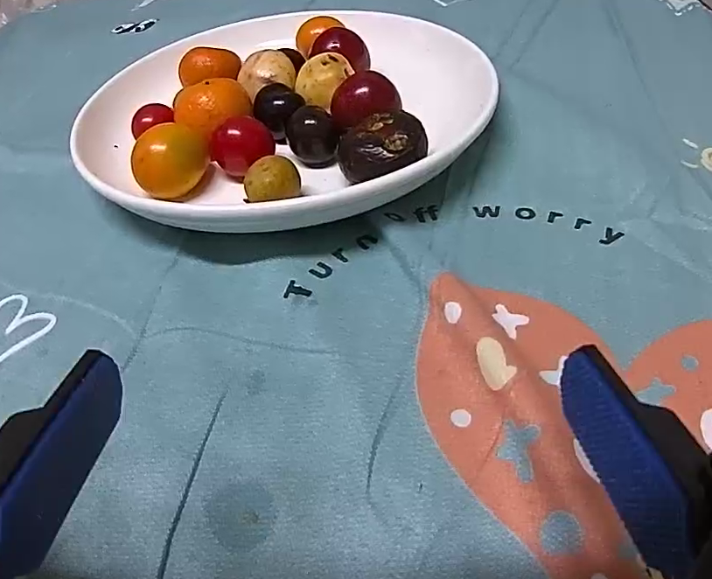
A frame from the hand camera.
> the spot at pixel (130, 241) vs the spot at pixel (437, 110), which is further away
the spot at pixel (437, 110)
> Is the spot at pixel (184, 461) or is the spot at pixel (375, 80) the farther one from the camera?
the spot at pixel (375, 80)
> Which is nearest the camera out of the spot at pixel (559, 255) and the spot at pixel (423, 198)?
the spot at pixel (559, 255)
